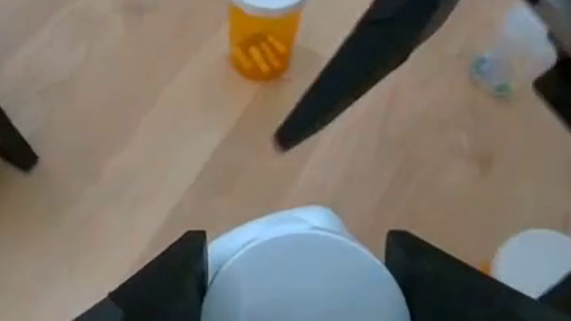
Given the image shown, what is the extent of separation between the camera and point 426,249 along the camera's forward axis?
0.10 m

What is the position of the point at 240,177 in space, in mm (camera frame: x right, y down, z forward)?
(-26, 10, 282)

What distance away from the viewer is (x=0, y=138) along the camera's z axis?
23.4 centimetres

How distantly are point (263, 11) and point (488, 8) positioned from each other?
0.599 ft

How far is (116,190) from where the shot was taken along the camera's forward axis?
27.1cm

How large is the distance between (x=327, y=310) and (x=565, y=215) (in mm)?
254

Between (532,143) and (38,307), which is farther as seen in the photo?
(532,143)

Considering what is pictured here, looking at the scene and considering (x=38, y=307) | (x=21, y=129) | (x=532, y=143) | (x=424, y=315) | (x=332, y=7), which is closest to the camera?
(x=424, y=315)

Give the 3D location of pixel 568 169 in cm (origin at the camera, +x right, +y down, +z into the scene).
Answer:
(16.5, 0.6, 30.8)

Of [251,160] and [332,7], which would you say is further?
[332,7]

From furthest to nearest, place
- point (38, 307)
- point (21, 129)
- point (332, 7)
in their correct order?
point (332, 7)
point (21, 129)
point (38, 307)

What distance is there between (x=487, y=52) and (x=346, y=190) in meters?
0.14

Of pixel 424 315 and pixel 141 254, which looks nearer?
pixel 424 315

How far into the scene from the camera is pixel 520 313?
7.0 centimetres

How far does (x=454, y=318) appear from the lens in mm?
77

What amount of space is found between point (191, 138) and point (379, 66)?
18.2 centimetres

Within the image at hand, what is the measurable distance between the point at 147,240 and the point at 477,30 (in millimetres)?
252

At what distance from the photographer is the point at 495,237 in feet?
0.93

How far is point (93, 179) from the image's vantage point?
10.71 inches

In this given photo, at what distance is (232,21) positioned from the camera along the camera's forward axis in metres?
0.28

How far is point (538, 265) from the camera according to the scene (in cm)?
20.8

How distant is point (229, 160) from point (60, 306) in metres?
0.12

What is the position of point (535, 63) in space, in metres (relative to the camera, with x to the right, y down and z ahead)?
(0.160, -0.062, 0.339)
